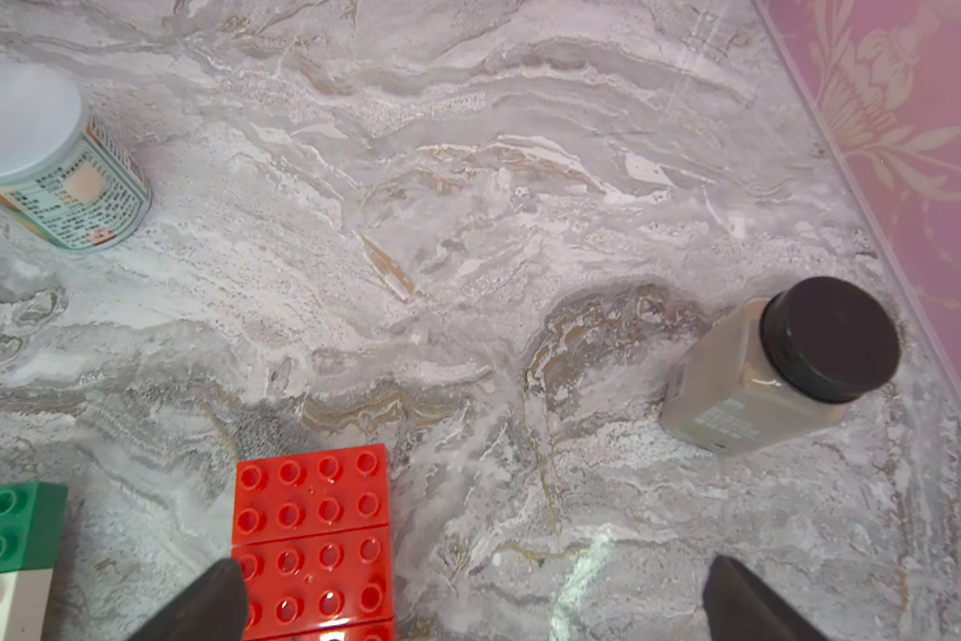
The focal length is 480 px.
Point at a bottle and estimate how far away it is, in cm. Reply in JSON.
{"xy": [769, 379], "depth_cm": 17.8}
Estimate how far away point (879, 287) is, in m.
0.304
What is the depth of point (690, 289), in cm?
29.7
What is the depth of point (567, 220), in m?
0.313
